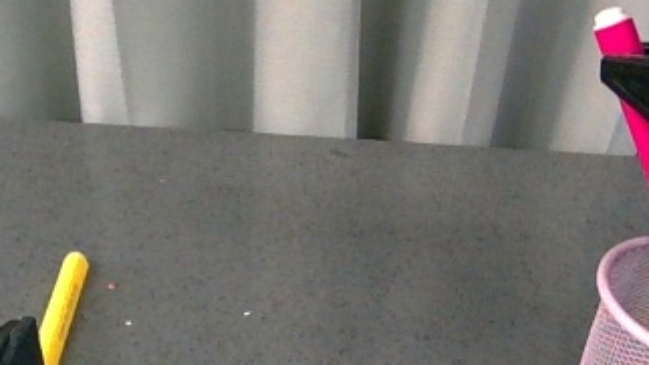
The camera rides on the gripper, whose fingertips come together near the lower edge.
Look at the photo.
### How far is the yellow marker near column 55, row 327 from where the fingertips are in inches? Roughly is fine.
15 inches.

### What left-right shift would put the TCP in line with the pink pen near column 615, row 29 in inches? Roughly is fine.
4 inches to the right.

### I need the approach-axis distance from the fingertips to the pink pen near column 615, row 29. (Unit: inches) Roughly is fine.
8 inches.

